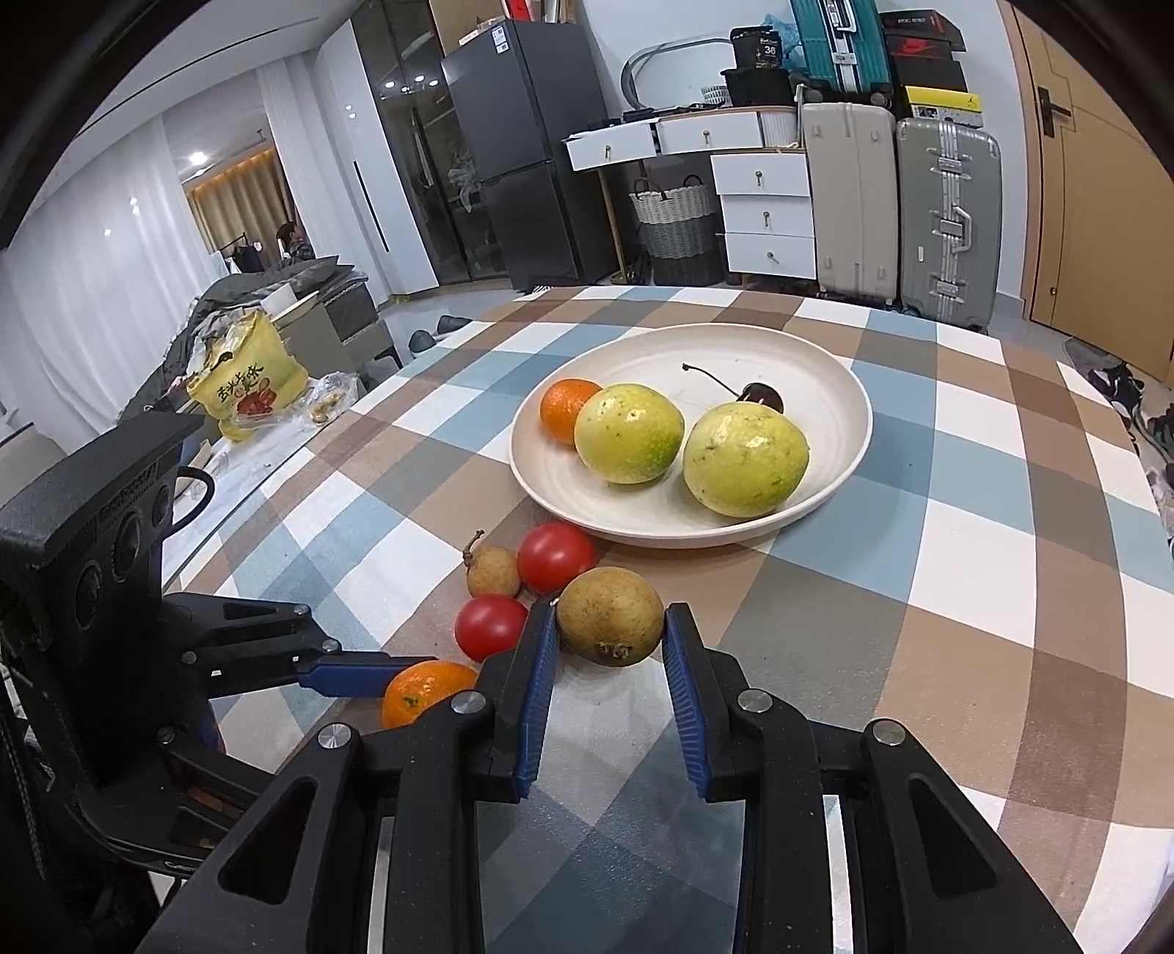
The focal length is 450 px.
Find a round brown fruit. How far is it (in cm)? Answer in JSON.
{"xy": [609, 614], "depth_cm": 11.2}
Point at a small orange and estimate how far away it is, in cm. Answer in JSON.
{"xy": [434, 680], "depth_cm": 13.8}
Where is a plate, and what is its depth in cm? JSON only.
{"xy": [825, 398], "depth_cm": 23.7}
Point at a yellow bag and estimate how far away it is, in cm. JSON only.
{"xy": [250, 376], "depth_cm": 69.7}
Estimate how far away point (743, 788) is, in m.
0.067
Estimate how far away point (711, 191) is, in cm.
142.0
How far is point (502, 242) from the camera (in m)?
2.030
